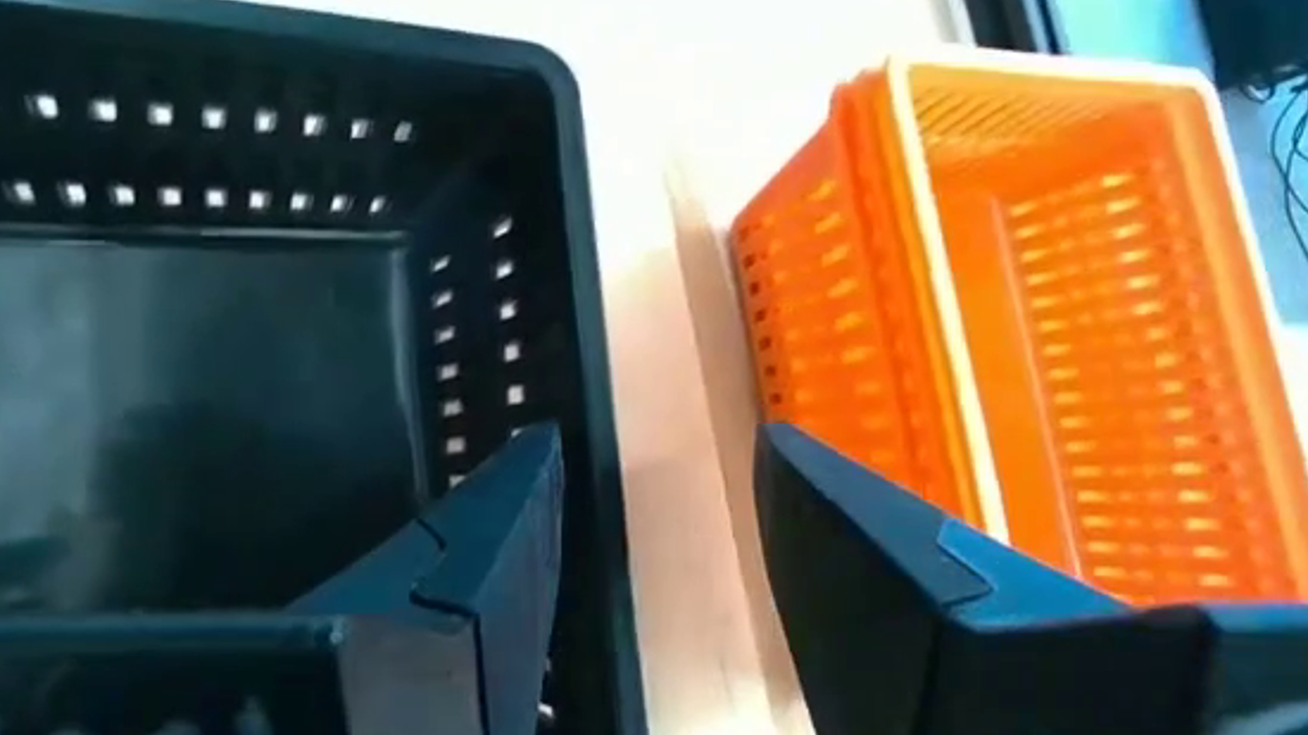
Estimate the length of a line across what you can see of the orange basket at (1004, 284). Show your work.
True span: about 12.4 cm
Edges: (763, 410), (1264, 293)
Span in pixels = sqrt((1264 - 763)^2 + (410 - 293)^2) = 514 px
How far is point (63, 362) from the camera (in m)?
0.137
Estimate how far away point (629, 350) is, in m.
0.192
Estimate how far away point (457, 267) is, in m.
0.151
